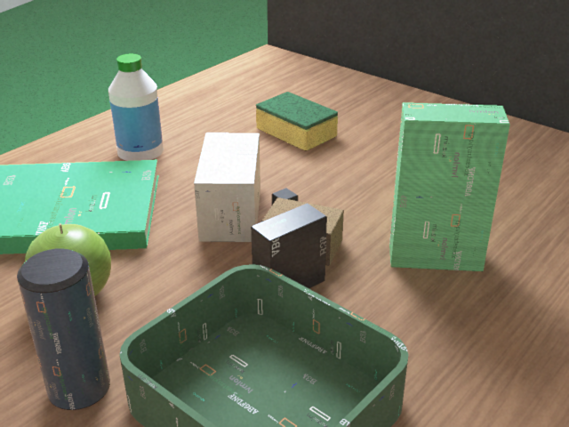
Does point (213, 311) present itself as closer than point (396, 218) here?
Yes

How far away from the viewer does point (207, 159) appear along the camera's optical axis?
81.3 centimetres

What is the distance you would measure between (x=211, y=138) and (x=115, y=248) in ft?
0.56

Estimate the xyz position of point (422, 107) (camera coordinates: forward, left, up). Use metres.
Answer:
(0.701, -0.133, 0.103)

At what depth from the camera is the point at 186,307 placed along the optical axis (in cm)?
63.6

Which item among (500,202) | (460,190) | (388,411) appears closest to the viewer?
(388,411)

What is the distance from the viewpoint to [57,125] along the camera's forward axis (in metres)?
2.51

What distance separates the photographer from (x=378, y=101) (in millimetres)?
1124

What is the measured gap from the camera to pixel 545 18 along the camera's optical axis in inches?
39.44

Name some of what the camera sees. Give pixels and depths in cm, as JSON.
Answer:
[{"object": "box", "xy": [292, 245], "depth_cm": 69.5}]

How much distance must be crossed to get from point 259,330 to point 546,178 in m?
0.46

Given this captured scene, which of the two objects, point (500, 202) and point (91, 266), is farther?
point (500, 202)

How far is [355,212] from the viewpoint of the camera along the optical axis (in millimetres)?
862

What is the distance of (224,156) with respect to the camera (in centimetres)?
82.0

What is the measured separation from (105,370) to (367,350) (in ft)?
0.73

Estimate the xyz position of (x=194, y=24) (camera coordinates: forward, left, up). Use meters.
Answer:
(3.404, 0.423, 0.886)

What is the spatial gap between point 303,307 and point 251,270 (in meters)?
0.06

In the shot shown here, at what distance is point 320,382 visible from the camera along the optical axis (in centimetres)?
63.0
